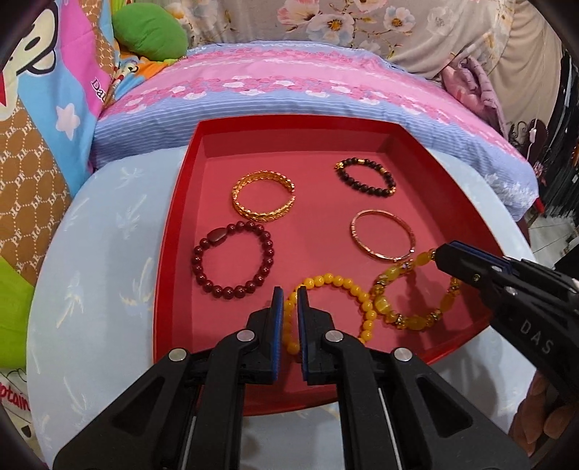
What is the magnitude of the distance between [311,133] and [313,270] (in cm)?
15.6

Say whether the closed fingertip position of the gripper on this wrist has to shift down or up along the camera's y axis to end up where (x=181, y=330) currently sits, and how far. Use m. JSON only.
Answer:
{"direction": "down", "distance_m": 0.019}

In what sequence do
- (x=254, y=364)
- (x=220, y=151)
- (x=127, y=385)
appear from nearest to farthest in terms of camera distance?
(x=254, y=364) < (x=127, y=385) < (x=220, y=151)

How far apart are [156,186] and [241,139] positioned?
105 mm

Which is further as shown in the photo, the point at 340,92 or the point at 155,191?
the point at 340,92

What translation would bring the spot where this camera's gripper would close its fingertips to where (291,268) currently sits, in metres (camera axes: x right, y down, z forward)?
(0.002, -0.011, 0.027)

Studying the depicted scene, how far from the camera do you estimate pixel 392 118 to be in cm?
30.2

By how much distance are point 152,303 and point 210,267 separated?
52mm

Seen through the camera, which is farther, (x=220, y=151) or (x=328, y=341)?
(x=220, y=151)

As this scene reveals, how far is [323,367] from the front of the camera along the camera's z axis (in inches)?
2.59

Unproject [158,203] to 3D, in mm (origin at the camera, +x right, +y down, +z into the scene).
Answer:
(-127, -30, 187)

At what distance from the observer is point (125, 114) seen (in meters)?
0.247

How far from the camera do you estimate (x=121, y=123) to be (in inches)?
9.37

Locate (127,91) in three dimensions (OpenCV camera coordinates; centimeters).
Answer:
(-36.3, -32.1, 31.9)

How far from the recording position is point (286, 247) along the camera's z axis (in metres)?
0.169

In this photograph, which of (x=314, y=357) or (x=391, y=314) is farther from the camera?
(x=391, y=314)

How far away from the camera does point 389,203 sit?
0.207m

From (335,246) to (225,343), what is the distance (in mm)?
121

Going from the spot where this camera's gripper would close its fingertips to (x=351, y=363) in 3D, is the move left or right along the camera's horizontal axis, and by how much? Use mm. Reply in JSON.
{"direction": "right", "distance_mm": 20}

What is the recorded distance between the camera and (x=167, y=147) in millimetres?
277

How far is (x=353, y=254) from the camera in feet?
0.553

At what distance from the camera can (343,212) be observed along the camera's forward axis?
195 millimetres

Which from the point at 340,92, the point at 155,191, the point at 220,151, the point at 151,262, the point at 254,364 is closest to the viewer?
the point at 254,364

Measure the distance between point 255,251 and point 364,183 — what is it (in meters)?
0.135

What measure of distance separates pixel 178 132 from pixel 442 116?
1.751 ft

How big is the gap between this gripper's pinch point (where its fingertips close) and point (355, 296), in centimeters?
4.8

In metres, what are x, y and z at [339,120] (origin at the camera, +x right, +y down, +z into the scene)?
(0.056, -0.128, 0.221)
